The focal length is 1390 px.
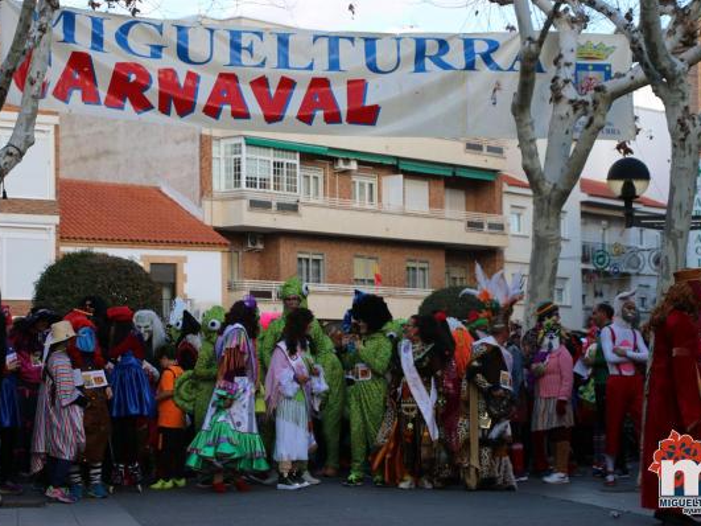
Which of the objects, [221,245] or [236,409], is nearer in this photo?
[236,409]

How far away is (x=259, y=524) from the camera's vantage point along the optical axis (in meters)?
10.9

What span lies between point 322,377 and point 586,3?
4.75 meters

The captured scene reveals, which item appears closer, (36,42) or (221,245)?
(36,42)

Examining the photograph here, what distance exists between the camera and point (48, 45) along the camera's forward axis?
12.4 meters

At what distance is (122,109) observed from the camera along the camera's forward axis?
14.2 metres

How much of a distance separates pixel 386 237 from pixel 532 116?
4057 centimetres

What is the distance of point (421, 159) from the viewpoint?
187 ft

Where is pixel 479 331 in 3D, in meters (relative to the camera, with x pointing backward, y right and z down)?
(-15.09, 1.41, 0.74)

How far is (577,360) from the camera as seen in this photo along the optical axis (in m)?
16.4

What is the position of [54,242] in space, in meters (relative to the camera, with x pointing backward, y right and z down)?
(-45.44, -9.68, -0.67)

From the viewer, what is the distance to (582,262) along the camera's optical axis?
215 ft

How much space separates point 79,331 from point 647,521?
18.2 feet

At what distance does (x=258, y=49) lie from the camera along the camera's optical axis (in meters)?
14.7

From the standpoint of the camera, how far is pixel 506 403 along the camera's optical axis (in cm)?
1377

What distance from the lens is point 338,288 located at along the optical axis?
5400 centimetres

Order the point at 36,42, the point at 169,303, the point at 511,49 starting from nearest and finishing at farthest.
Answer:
the point at 36,42 < the point at 511,49 < the point at 169,303

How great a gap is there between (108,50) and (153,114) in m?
0.80

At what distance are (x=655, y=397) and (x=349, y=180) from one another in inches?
1783

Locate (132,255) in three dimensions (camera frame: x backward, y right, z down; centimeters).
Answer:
(-4727, -742, -25)

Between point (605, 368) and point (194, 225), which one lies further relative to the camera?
point (194, 225)

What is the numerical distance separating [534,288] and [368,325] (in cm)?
234

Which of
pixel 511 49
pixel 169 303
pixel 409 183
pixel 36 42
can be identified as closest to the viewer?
pixel 36 42
